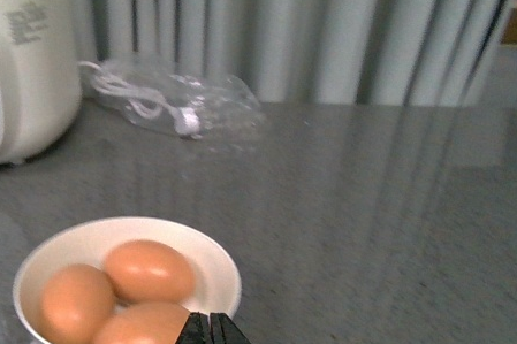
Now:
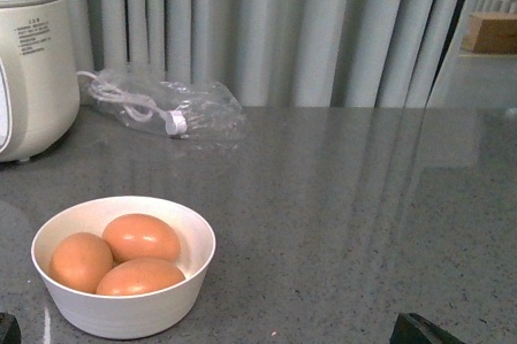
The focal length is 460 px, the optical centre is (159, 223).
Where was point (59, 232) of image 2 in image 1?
[50, 264]
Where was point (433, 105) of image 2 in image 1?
[467, 103]
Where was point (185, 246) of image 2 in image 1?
[201, 278]
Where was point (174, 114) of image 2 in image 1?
[185, 111]
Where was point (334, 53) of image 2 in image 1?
[361, 45]
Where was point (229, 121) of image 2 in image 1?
[246, 120]
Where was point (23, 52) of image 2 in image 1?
[15, 41]
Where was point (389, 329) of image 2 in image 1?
out of view
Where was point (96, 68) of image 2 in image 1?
[99, 57]
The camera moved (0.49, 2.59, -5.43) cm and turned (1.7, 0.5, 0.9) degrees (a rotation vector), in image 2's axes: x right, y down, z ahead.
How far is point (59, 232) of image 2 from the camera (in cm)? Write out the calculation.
Same point in image 1: (50, 264)
Lens distortion: small
Without the rotation = (50, 264) rotated by (-1.7, -0.5, -0.9) degrees = (46, 280)
Parallax in y = 280 - 232 = 48 px
Pixels from centre = 280 - 223 = 57 px
Depth = (focal length × move down - pixels from centre × move ahead) / parallax = (460 × 2.59 - 57 × (-5.43)) / 48 = (1191.4 - (-309.51)) / 48 = 1500.91 / 48 = 31.3 cm
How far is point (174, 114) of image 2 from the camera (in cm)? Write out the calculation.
Same point in image 1: (185, 111)
Lens distortion: small
Without the rotation = (185, 111) rotated by (-1.7, -0.5, -0.9) degrees = (179, 125)
Parallax in y = 125 - 114 = 11 px
Pixels from centre = 125 - 223 = -98 px
Depth = (focal length × move down - pixels from centre × move ahead) / parallax = (460 × 2.59 - (-98) × (-5.43)) / 11 = (1191.4 - 532.14) / 11 = 659.26 / 11 = 59.9 cm
